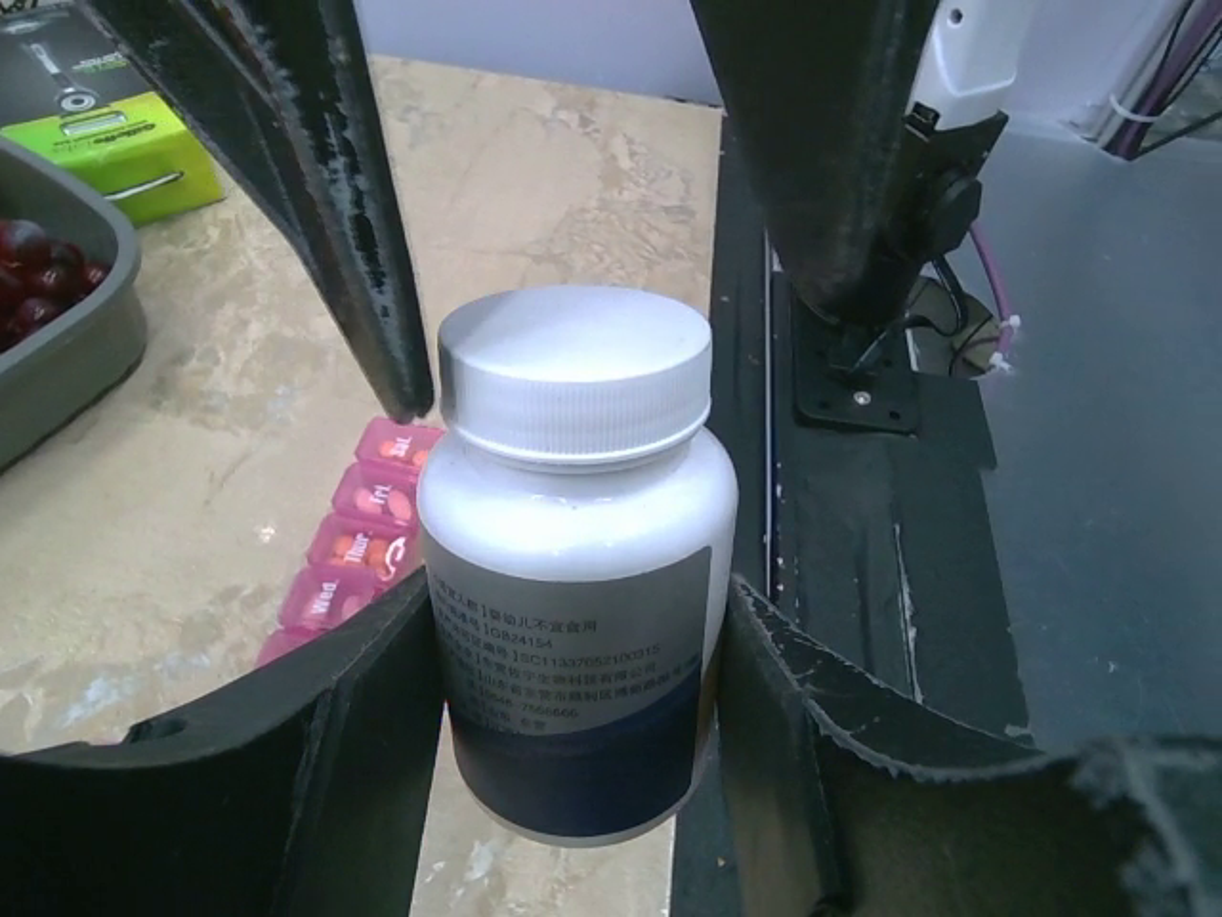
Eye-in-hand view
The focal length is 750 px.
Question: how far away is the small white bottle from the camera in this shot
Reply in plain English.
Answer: The estimated depth of the small white bottle from the camera is 9.8cm.

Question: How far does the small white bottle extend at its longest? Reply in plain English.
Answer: The real-world length of the small white bottle comes to approximately 9.1cm.

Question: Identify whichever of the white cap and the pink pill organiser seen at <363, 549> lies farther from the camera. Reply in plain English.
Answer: Out of the white cap and the pink pill organiser seen at <363, 549>, the one further from the camera is the pink pill organiser.

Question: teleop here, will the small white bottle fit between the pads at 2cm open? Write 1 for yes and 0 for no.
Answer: 0

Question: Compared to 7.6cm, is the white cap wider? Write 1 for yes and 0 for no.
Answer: 0

